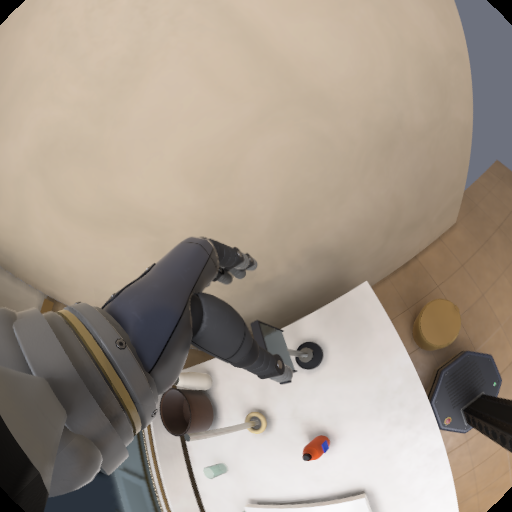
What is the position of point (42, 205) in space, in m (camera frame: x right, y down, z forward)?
(-0.717, -0.170, 0.417)

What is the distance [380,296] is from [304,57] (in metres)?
1.56

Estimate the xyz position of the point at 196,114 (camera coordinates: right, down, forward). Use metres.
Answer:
(-0.150, -0.356, 0.424)

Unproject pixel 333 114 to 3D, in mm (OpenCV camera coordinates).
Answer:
(232, -424, 491)

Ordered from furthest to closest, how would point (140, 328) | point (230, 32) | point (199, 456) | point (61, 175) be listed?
point (199, 456)
point (61, 175)
point (230, 32)
point (140, 328)

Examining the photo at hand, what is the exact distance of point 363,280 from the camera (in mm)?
1332

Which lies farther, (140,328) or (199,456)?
(199,456)

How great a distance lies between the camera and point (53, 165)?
14.10 inches

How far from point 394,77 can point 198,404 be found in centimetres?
147.3

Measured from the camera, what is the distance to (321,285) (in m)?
1.20

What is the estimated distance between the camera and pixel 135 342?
6.0cm

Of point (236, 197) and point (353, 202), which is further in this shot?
point (353, 202)

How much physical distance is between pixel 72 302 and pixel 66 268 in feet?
0.95

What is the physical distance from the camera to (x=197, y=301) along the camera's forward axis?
0.316 feet

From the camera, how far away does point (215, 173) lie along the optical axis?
0.56 meters

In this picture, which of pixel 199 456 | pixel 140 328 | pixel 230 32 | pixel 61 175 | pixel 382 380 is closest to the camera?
pixel 140 328

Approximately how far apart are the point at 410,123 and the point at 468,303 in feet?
4.36

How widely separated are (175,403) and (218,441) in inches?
11.68

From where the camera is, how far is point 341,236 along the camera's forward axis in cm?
91.2

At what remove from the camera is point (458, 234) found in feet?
3.74

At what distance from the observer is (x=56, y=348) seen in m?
0.03

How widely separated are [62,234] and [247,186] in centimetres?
69.9

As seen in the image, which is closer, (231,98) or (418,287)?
(231,98)
